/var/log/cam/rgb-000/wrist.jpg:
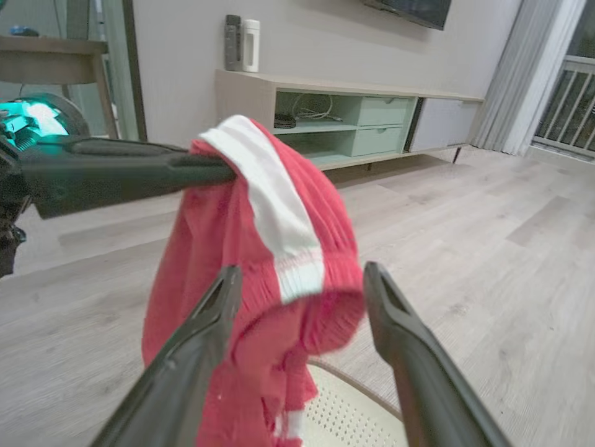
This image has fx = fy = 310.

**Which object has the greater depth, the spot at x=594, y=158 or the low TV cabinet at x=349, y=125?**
The more distant is the spot at x=594, y=158.

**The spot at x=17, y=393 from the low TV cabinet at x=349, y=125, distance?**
Somewhere around 1.54 metres.

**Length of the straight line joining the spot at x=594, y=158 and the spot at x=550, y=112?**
Best guess: 0.68 metres.

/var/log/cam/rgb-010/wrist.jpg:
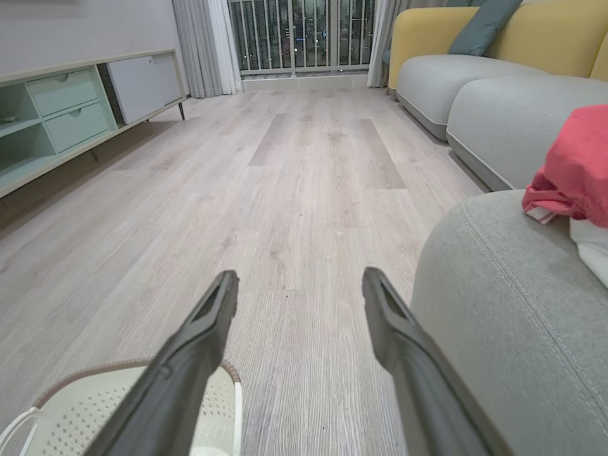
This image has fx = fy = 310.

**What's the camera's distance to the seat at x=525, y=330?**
Around 0.29 metres.

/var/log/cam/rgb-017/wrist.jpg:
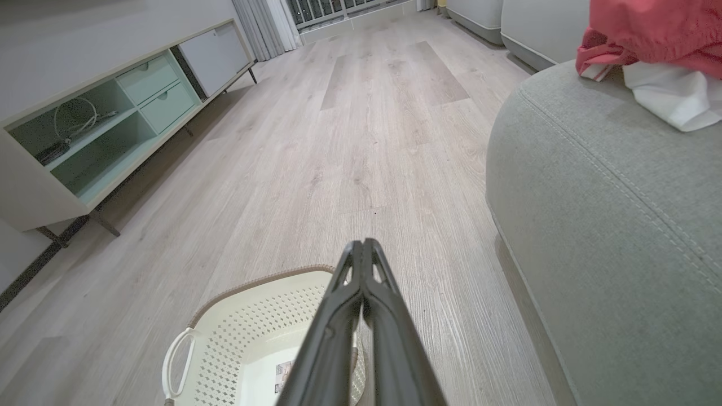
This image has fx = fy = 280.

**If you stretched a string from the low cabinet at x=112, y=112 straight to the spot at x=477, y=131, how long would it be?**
That's roughly 1.64 metres.

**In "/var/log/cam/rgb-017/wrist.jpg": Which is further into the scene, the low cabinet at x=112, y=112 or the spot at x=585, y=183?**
The low cabinet at x=112, y=112 is farther.

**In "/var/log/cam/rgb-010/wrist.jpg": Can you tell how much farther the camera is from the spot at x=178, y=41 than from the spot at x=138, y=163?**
Around 1.54 metres, I think.

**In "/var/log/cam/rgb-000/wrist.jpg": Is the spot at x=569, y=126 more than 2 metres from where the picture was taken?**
Yes

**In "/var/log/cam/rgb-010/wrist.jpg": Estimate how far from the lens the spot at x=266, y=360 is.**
The camera is 0.66 metres from the spot at x=266, y=360.

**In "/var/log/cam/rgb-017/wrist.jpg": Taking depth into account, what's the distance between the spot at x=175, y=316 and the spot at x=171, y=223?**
They're about 0.51 metres apart.

